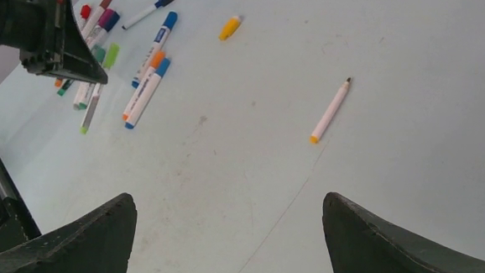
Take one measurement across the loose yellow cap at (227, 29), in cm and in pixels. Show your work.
Physical size ≈ 4.2 cm
Edges: (220, 37), (240, 17)
Size in the image = √((240 − 220)² + (37 − 17)²) = 28 px
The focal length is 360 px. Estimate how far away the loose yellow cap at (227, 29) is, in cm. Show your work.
Distance from the camera = focal length × physical size ÷ size in the image = 360 × 4.2 ÷ 28 = 54.0 cm
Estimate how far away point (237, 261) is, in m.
0.373
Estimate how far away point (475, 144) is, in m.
0.327
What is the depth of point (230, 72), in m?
0.492
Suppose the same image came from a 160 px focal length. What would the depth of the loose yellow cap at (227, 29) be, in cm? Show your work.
Distance from the camera = focal length × physical size ÷ size in the image = 160 × 4.2 ÷ 28 = 24.0 cm
